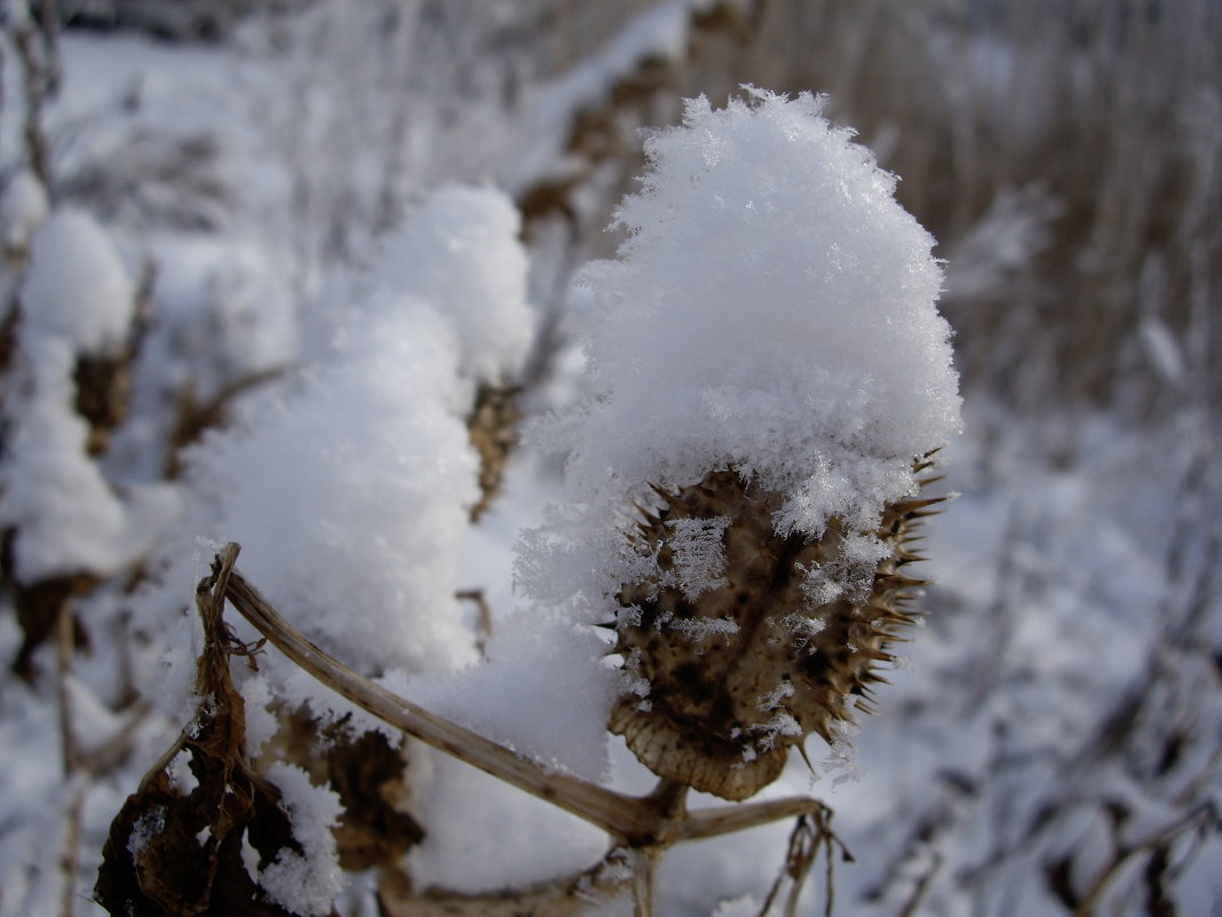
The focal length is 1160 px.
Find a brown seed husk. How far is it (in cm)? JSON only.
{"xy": [764, 648], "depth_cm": 11.5}
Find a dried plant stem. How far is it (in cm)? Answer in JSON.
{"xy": [508, 766], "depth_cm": 12.2}
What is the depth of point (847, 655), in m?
0.117
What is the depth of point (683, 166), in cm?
11.9
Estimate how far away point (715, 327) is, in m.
0.113
